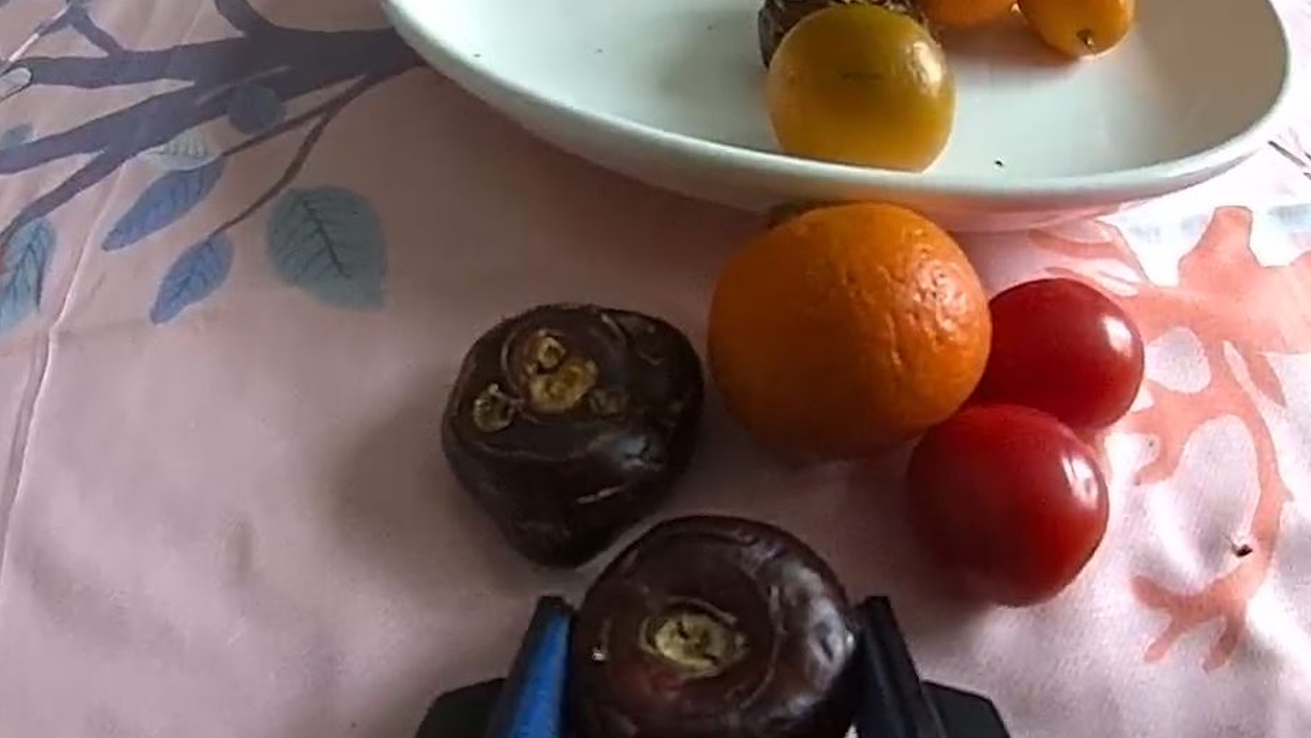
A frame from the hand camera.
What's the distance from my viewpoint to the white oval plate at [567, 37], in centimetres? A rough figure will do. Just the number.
20
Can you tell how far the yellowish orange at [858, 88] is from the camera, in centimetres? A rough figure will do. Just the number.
15
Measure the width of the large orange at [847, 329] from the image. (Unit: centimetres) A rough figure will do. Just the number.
4
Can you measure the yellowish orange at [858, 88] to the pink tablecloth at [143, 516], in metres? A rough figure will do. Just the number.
0.15
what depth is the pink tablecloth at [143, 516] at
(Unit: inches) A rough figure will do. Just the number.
5
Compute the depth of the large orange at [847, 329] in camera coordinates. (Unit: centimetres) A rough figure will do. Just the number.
12
